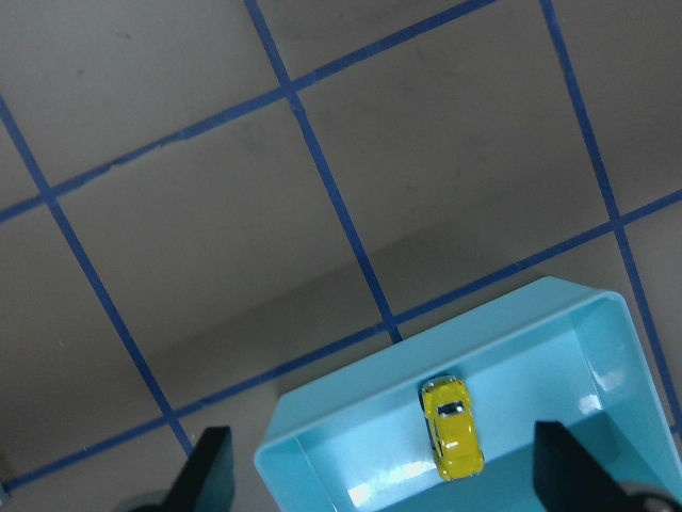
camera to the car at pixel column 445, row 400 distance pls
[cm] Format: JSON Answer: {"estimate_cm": 47.3}
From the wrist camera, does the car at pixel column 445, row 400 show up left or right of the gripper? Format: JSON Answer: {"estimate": "right"}
